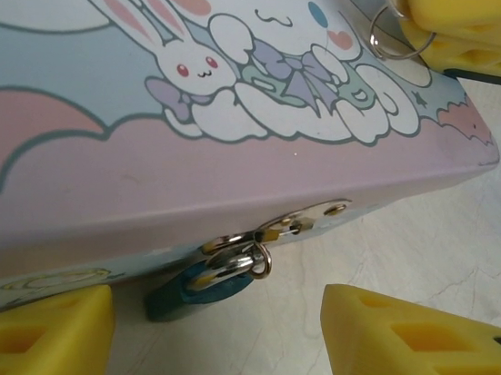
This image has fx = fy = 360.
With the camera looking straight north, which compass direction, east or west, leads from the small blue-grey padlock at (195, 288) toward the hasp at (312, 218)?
East.
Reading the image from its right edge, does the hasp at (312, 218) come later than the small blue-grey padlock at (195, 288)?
No.
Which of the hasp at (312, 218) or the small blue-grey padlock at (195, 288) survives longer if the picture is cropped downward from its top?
The small blue-grey padlock.
